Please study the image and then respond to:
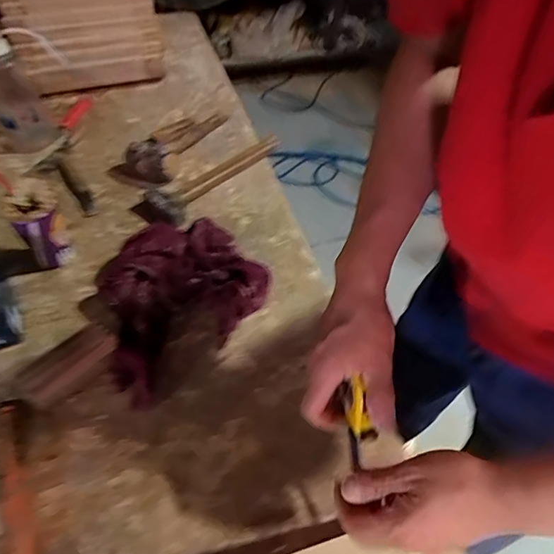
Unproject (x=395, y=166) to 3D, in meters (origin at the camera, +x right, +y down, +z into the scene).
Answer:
(0.116, -0.108, 0.429)

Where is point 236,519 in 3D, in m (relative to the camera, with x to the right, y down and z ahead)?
(-0.048, 0.286, 0.528)

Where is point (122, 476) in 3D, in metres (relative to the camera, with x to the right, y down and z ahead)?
(-0.192, 0.248, 0.557)

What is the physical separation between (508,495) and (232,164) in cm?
84.2

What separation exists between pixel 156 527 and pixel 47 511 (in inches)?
5.22

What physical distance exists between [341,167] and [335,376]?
7.210ft

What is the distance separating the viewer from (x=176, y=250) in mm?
777

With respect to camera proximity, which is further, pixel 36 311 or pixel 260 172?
pixel 260 172

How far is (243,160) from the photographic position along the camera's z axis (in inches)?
40.48

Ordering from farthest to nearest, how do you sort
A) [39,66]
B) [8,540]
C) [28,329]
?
[39,66] > [28,329] > [8,540]

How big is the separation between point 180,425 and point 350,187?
2035mm

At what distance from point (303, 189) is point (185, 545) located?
2.00 m

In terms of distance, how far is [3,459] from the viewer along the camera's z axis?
56.7cm

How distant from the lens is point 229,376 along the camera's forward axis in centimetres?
66.4

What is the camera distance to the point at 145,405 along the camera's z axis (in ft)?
2.05

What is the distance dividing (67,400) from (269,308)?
12.88 inches

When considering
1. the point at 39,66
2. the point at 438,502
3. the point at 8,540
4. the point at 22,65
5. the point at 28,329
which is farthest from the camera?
the point at 39,66

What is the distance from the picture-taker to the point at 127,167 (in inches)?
40.04

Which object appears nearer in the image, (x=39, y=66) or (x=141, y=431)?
(x=141, y=431)

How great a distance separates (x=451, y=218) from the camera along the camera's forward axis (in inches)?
13.06

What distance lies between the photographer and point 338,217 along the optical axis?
234.4 cm

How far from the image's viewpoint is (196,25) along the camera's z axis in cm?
159.0

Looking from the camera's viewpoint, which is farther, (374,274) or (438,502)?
(374,274)
